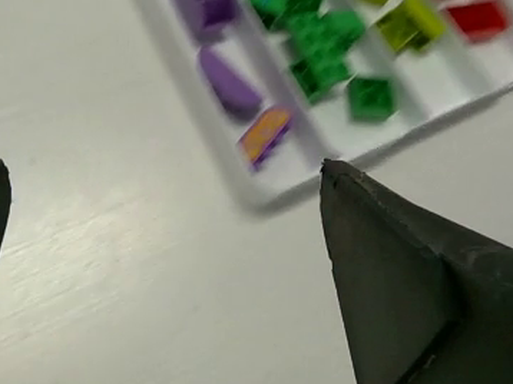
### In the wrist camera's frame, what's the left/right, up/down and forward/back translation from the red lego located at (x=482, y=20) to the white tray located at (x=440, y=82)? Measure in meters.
Left by 0.048 m / down by 0.059 m / back by 0.017 m.

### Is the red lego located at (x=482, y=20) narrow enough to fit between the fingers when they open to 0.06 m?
Yes.

